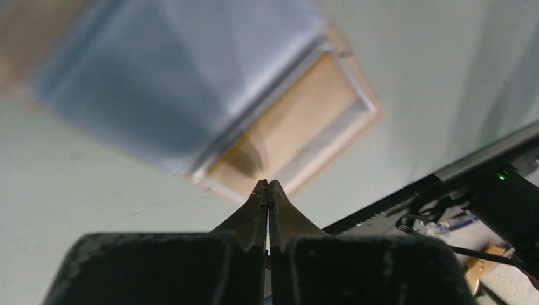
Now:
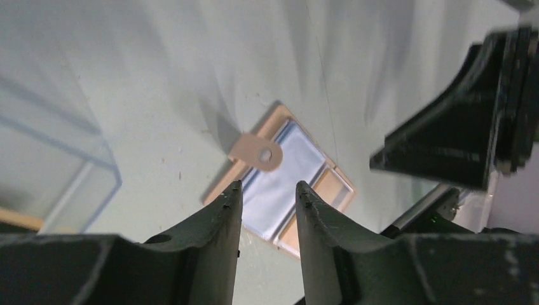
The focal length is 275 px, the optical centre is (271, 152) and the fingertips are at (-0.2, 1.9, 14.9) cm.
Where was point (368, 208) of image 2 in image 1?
[397, 148]
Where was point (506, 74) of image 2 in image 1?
out of view
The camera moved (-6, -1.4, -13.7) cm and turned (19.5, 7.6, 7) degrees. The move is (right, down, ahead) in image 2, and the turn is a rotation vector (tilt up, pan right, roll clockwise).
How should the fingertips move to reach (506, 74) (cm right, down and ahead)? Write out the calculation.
In image 1: out of view, so can't triangulate
Depth by eye ≈ 15.7 cm
Right of the camera ≈ 13.6 cm
Down from the camera ≈ -4.6 cm
From the fingertips = (right, down, depth) - fingertips = (13.6, -4.6, 15.7) - (-0.2, 1.9, 14.9) = (13.8, -6.5, 0.8) cm
Is that point where the fingertips would close? no
